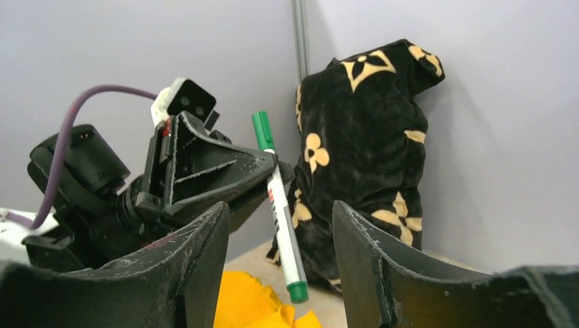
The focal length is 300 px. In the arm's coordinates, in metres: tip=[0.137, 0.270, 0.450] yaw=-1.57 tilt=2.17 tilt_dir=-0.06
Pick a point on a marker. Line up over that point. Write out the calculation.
Marker: pixel (292, 266)
Where the gripper would land: (286, 249)
Offset right in the picture ≈ 0.003 m
Offset up in the picture ≈ -0.008 m
Picture right, in the arm's axes = (cos(yaw), sin(yaw)) = (cos(-1.57), sin(-1.57)) = (0.001, -1.000)
Picture up, in the arm's axes = (-sin(yaw), cos(yaw)) = (1.000, 0.001)
Move = offset right × picture right + offset up × picture up = 0.003 × (0.001, -1.000) + (-0.008) × (1.000, 0.001) = (-0.008, -0.003) m
Target = tip + move = (0.137, 0.270) + (-0.008, -0.003) = (0.129, 0.267) m
Distance to move = √((-0.008)² + (-0.003)²) = 0.009 m
Lined up before moving (within 0.02 m)? 0.009 < 0.02, so yes
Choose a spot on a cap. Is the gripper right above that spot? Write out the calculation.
Cap: pixel (260, 119)
Where the gripper would land: (286, 249)
Offset right in the picture ≈ -0.014 m
Offset up in the picture ≈ 0.082 m
Picture right, in the arm's axes = (cos(yaw), sin(yaw)) = (cos(-1.57), sin(-1.57)) = (0.001, -1.000)
Picture up, in the arm's axes = (-sin(yaw), cos(yaw)) = (1.000, 0.001)
Move = offset right × picture right + offset up × picture up = -0.014 × (0.001, -1.000) + 0.082 × (1.000, 0.001) = (0.082, 0.014) m
Target = tip + move = (0.137, 0.270) + (0.082, 0.014) = (0.219, 0.284) m
Distance to move = √(0.082² + 0.014²) = 0.083 m
Lined up (within 0.02 m)? 0.083 ≥ 0.02, so no
